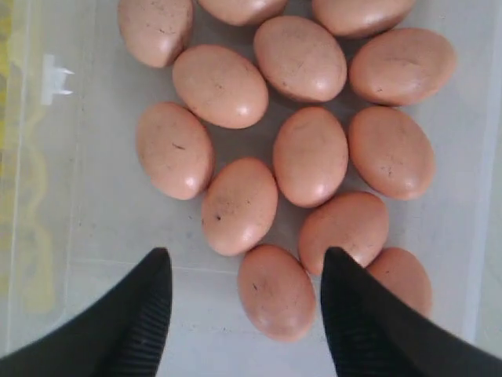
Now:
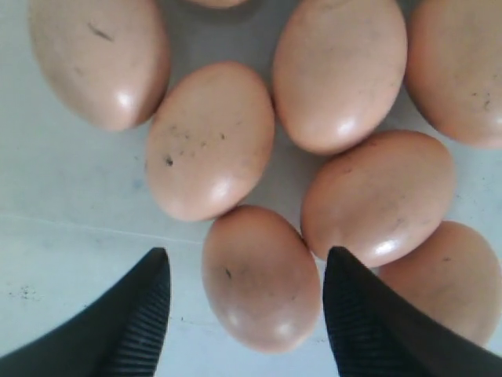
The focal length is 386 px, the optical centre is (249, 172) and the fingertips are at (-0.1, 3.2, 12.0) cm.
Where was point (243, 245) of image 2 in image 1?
[263, 268]
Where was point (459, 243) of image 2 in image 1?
[395, 260]
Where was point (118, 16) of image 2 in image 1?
[188, 137]
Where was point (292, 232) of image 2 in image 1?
[293, 259]
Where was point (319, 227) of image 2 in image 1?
[309, 253]
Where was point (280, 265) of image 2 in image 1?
[286, 280]
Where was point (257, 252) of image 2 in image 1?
[272, 272]
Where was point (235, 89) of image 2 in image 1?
[253, 173]
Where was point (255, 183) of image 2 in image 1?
[268, 228]
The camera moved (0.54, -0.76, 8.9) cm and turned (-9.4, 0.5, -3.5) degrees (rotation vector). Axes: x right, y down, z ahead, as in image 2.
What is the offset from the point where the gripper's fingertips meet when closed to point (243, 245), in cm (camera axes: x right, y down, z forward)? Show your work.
In image 1: (263, 268)
Lens distortion: small
Without the rotation = (263, 268) rotated by (9.4, -0.5, 3.5) degrees = (255, 203)
Shift in y = 203 - 245 = -42 px
Pixels from centre = 203 - 172 = 31 px
Depth = (focal length · move down - pixels from centre · move ahead) / shift = (386 · (-0.76) - 31 · 8.9) / (-42) = (-293.36 - 275.9) / (-42) = -569.26 / (-42) = 13.6 cm
Right of the camera = (x - centre x) · depth / focal length = (243 - 249) · 13.6 / 386 = -0.2 cm
Down from the camera = (y - centre y) · depth / focal length = (245 - 172) · 13.6 / 386 = 2.6 cm
From the fingertips = (right, down, depth) - fingertips = (-0.2, 2.6, 13.6) - (-0.1, 3.2, 12.0) = (-0.1, -0.6, 1.6) cm
Is that point where the fingertips would close? no
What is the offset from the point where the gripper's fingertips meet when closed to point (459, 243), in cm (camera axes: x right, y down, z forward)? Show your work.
In image 1: (395, 260)
Lens distortion: small
Without the rotation = (395, 260) rotated by (9.4, -0.5, 3.5) degrees = (384, 203)
Shift in x = 384 - 459 = -75 px
Pixels from centre = 384 - 249 = 135 px
Depth = (focal length · move right - pixels from centre · move ahead) / shift = (386 · 0.54 - 135 · 8.9) / (-75) = (208.44 - 1201.5) / (-75) = -993.06 / (-75) = 13.2 cm
Right of the camera = (x - centre x) · depth / focal length = (459 - 249) · 13.2 / 386 = 7.2 cm
Down from the camera = (y - centre y) · depth / focal length = (243 - 172) · 13.2 / 386 = 2.4 cm
From the fingertips = (right, down, depth) - fingertips = (7.2, 2.4, 13.2) - (-0.1, 3.2, 12.0) = (7.3, -0.8, 1.2) cm
Is that point where the fingertips would close? no
